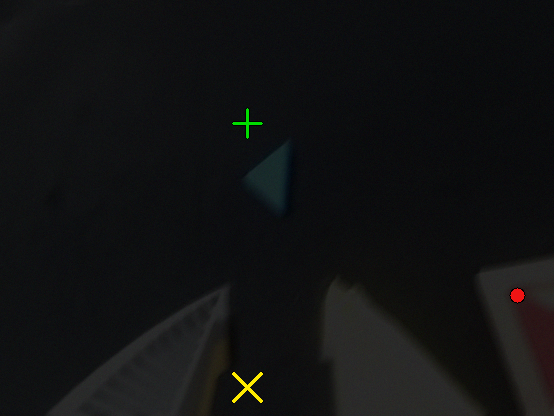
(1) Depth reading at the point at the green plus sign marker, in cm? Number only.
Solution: 32.1
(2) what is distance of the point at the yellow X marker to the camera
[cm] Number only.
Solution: 23.9
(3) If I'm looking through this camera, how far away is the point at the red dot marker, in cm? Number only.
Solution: 22.7
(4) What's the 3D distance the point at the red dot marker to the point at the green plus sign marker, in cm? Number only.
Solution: 18.0
